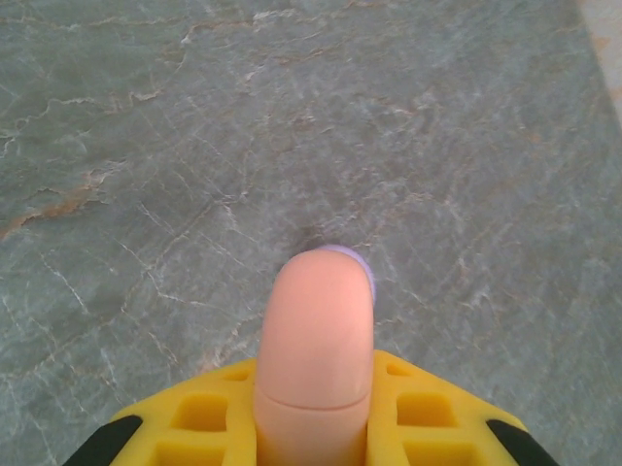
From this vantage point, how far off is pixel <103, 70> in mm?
About 184mm
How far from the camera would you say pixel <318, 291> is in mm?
About 66mm
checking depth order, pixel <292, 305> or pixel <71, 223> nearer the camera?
Pixel <292, 305>
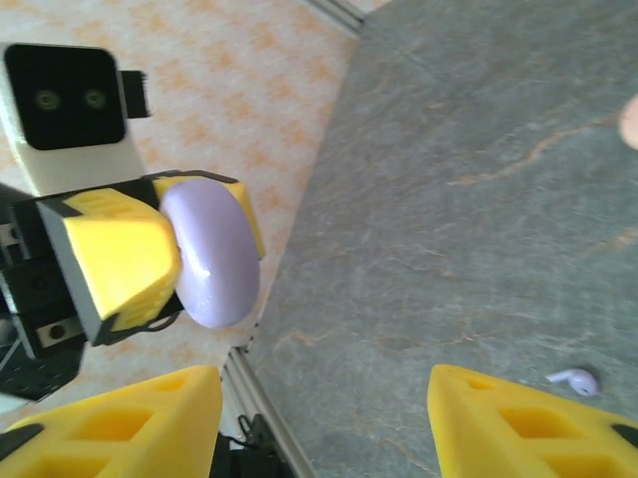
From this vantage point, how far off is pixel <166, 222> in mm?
About 116mm
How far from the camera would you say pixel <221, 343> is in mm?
About 822mm
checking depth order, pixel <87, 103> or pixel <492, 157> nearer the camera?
Pixel <87, 103>
